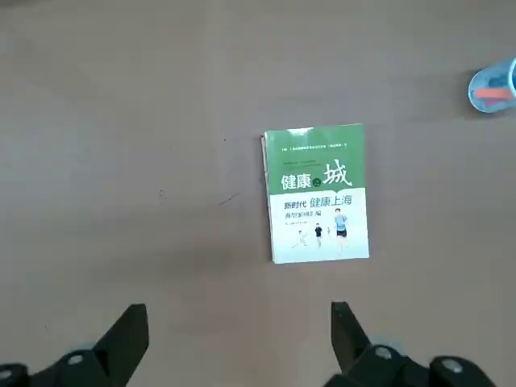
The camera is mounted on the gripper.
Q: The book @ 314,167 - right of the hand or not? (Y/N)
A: Y.
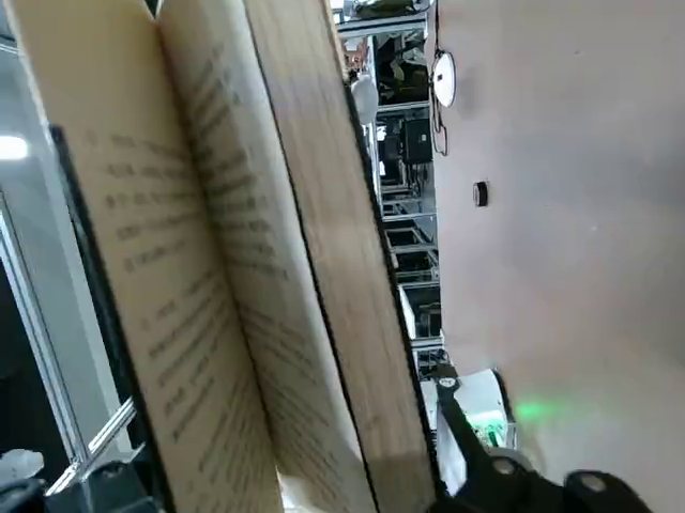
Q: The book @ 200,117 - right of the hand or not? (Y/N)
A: N.
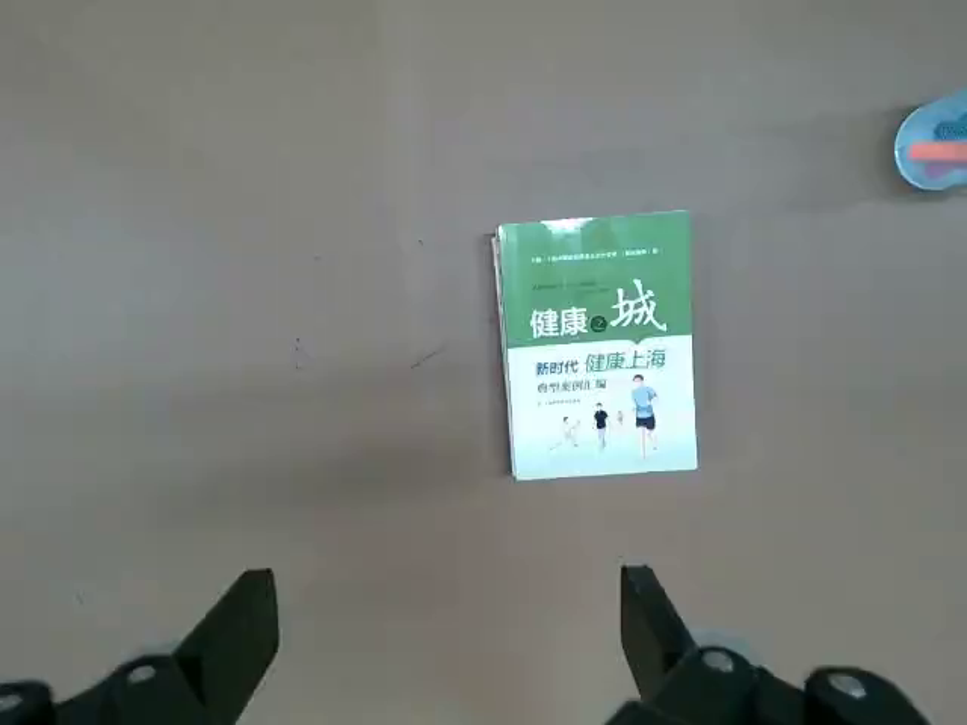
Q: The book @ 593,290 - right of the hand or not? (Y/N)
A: Y.
